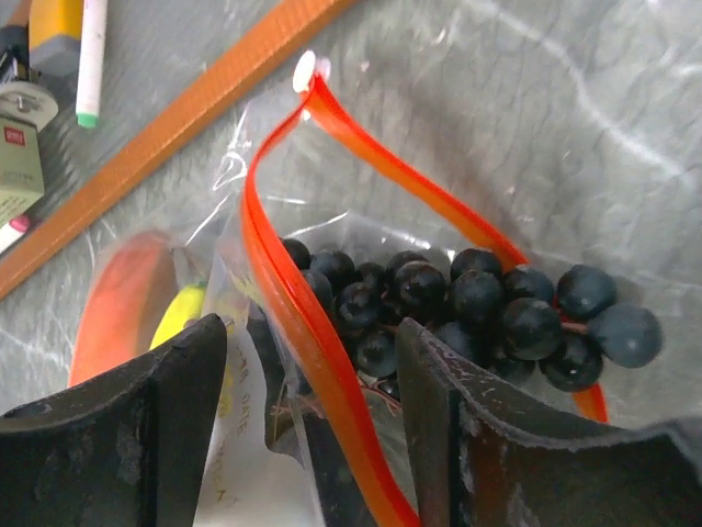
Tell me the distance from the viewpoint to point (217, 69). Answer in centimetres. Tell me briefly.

Point (217, 69) lies at roughly 22.9 centimetres from the camera.

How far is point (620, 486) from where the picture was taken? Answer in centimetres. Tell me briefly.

The estimated depth of point (620, 486) from the camera is 4.1 centimetres.

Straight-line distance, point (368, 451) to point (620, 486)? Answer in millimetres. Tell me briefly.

Straight-line distance, point (368, 451) to point (620, 486): 83 millimetres.

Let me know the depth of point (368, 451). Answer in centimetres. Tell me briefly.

In this image, the depth of point (368, 451) is roughly 11.6 centimetres.

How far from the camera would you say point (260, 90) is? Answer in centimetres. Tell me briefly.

Point (260, 90) has a depth from the camera of 24.3 centimetres.

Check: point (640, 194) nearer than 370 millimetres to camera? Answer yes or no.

yes

